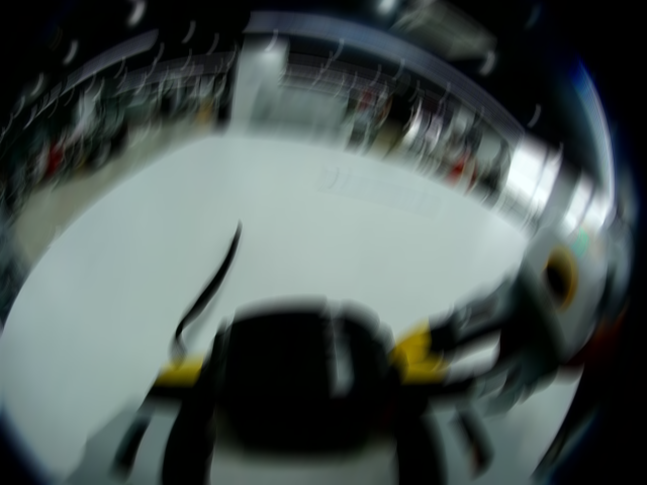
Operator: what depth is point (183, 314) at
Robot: 14.6 centimeters.
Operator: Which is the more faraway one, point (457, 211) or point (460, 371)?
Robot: Point (457, 211).
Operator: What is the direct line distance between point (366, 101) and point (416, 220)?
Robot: 562.1 centimeters.
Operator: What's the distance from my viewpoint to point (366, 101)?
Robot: 430.1 centimeters.
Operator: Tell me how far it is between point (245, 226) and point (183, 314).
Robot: 13.2 centimeters.
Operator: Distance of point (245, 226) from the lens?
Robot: 24.7 centimeters.
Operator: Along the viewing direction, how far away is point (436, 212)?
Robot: 42.5 centimeters.
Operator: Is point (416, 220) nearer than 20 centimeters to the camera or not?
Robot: No.
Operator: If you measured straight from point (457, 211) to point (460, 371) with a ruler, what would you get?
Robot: 48.8 centimeters.
